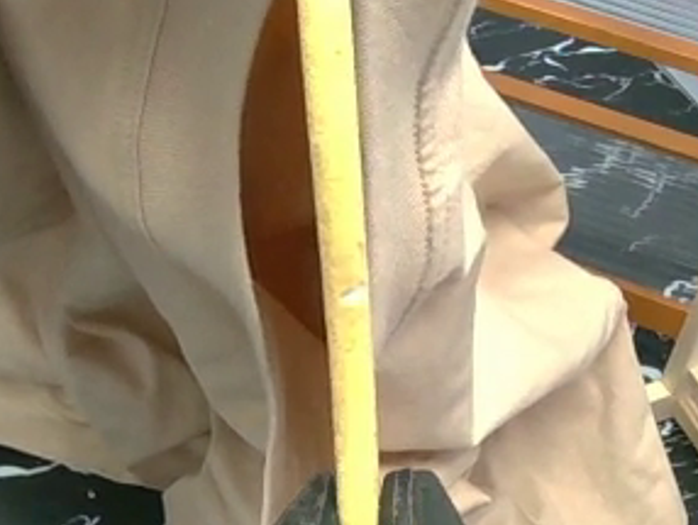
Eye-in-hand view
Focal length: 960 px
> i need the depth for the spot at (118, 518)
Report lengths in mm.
463mm
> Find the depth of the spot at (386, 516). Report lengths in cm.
12.1cm
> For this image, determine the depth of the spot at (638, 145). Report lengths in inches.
26.6in
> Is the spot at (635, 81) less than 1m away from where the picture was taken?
yes
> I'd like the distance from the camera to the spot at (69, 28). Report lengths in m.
0.218m
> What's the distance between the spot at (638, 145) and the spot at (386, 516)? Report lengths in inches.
23.6in
